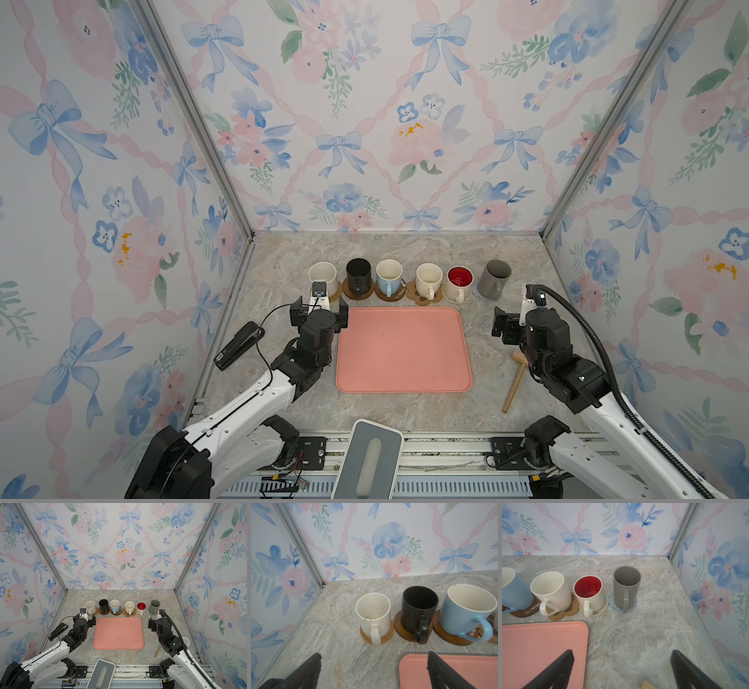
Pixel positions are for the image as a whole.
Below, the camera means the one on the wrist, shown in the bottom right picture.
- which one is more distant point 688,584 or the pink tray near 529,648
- point 688,584
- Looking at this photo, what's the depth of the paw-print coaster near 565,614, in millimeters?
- 346 mm
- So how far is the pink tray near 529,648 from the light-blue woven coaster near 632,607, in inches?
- 12.6 in
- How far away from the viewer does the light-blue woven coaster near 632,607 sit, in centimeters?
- 38.3 cm
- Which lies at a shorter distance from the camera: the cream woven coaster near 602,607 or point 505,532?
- the cream woven coaster near 602,607
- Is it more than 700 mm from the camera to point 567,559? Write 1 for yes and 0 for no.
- 0
